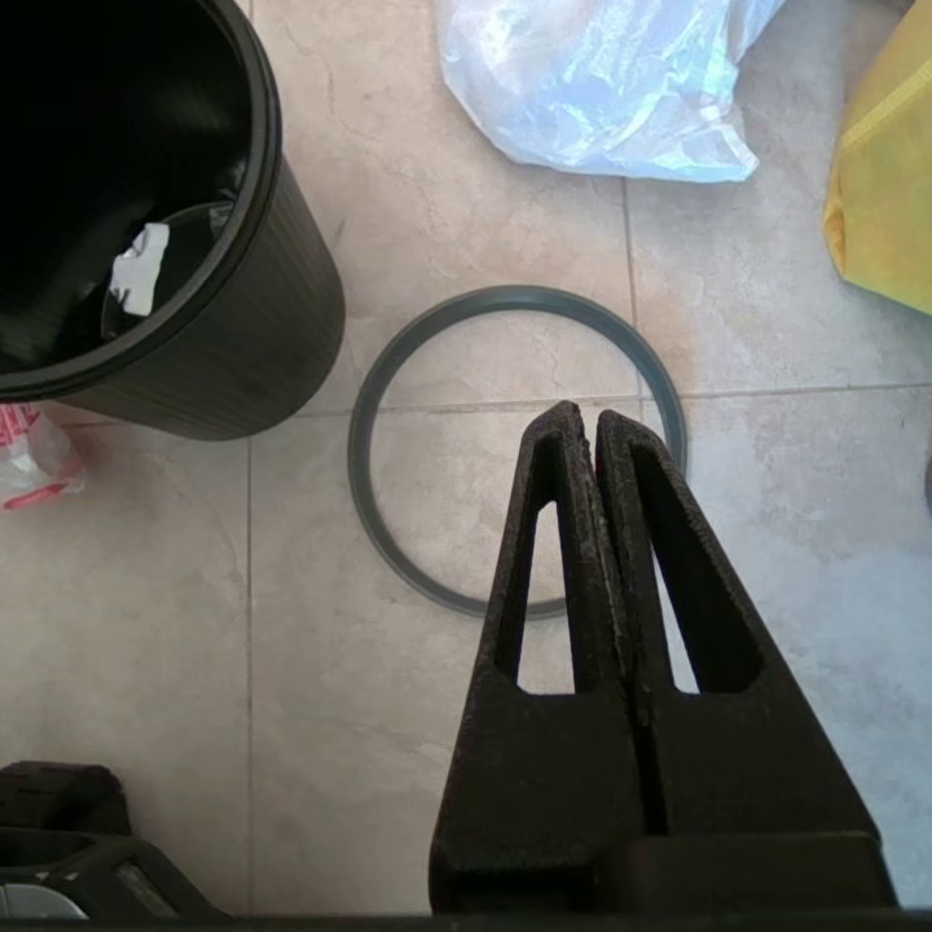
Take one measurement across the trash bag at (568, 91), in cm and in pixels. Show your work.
Actual size ≈ 20.7 cm
Edge pixels: (453, 91), (733, 91)
Size in pixels = 733 - 453 = 280 px
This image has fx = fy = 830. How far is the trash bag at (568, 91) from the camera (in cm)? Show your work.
Depth = focal length × actual size / size in pixels = 830 × 20.7 / 280 = 61.4 cm
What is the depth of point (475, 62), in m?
0.609
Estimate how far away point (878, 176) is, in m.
0.577
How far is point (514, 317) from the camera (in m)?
0.648
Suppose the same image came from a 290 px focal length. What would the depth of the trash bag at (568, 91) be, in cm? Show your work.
Depth = focal length × actual size / size in pixels = 290 × 20.7 / 280 = 21.4 cm
